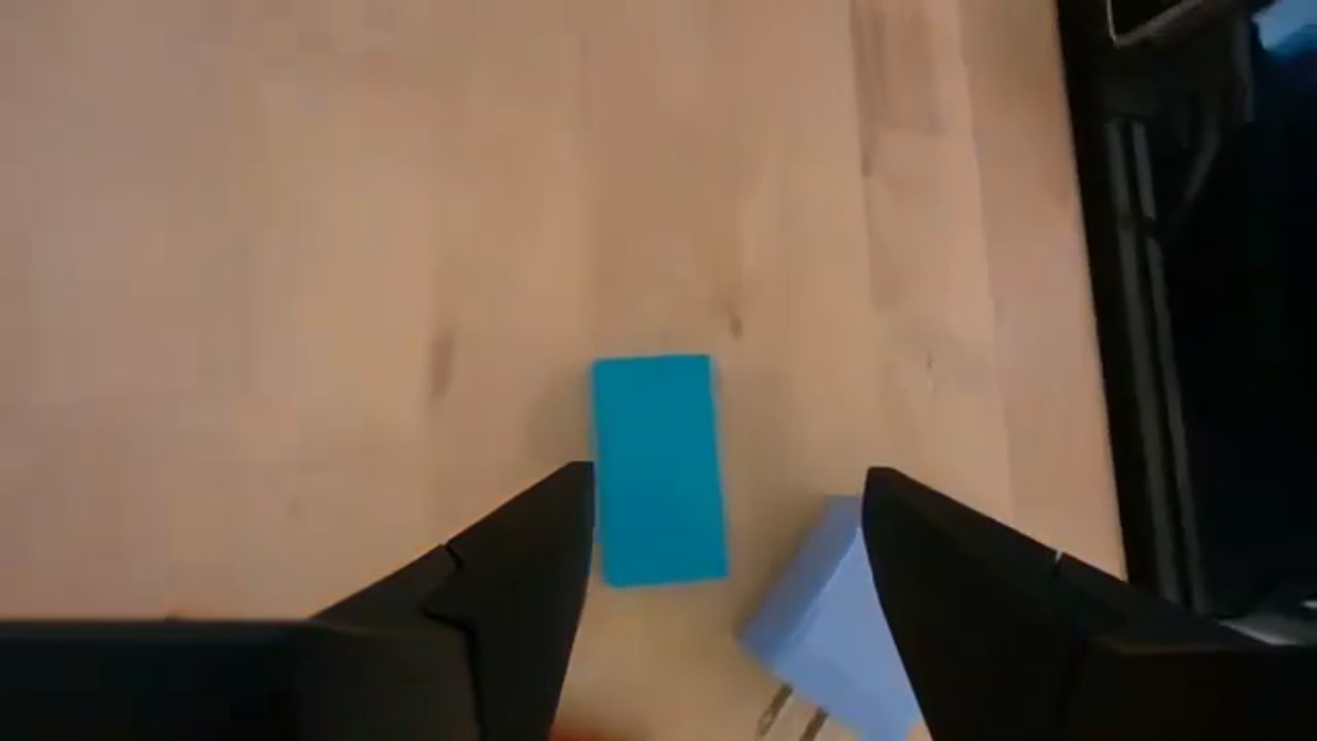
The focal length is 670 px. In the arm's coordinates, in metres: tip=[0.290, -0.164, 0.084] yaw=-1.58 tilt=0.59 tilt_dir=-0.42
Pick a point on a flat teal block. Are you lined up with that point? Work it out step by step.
Flat teal block: pixel (659, 472)
Where the gripper would land: (631, 497)
Error right in the picture ≈ 0.008 m
Error up in the picture ≈ 0.007 m
Picture right, in the arm's axes = (cos(yaw), sin(yaw)) = (cos(-1.58), sin(-1.58)) = (-0.009, -1.000)
Picture up, in the arm's axes = (-sin(yaw), cos(yaw)) = (1.000, -0.009)
Move = error right × picture right + error up × picture up = 0.008 × (-0.009, -1.000) + 0.007 × (1.000, -0.009) = (0.007, -0.008) m
Target = tip + move = (0.290, -0.164) + (0.007, -0.008) = (0.297, -0.172) m
Distance to move = √(0.007² + (-0.008)²) = 0.011 m
Lined up (within 0.02 m)? 0.011 < 0.02, so yes
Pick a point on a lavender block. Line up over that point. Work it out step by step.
Lavender block: pixel (836, 616)
Where the gripper would land: (631, 497)
Error right in the picture ≈ 0.054 m
Error up in the picture ≈ -0.032 m
Picture right, in the arm's axes = (cos(yaw), sin(yaw)) = (cos(-1.58), sin(-1.58)) = (-0.009, -1.000)
Picture up, in the arm's axes = (-sin(yaw), cos(yaw)) = (1.000, -0.009)
Move = error right × picture right + error up × picture up = 0.054 × (-0.009, -1.000) + (-0.032) × (1.000, -0.009) = (-0.032, -0.054) m
Target = tip + move = (0.290, -0.164) + (-0.032, -0.054) = (0.258, -0.218) m
Distance to move = √((-0.032)² + (-0.054)²) = 0.063 m
Lined up already (within 0.02 m)? 0.063 ≥ 0.02, so no
